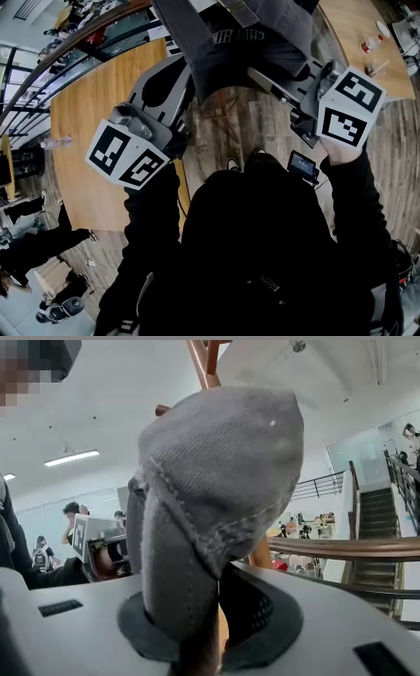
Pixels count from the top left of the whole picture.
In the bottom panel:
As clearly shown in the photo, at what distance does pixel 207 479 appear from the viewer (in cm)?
6.1

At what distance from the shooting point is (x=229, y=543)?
0.244 ft

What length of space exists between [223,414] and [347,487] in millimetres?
4132

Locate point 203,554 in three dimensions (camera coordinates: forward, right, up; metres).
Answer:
(0.065, -0.003, -0.022)

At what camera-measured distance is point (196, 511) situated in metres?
0.063

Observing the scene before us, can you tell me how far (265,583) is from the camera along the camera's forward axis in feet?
0.232

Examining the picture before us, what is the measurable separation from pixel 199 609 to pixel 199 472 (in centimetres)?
7.0

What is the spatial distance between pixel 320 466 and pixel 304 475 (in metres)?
0.652

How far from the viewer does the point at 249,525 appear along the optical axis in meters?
0.074

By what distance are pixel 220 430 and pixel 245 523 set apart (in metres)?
0.048

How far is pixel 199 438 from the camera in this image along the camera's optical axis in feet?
0.192

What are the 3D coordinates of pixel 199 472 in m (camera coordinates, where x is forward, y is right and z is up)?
(0.060, -0.005, 0.015)

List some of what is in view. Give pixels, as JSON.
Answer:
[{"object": "wooden-topped railing", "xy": [384, 543]}]

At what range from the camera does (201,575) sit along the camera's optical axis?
0.067m

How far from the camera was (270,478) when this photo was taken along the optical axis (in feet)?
0.231
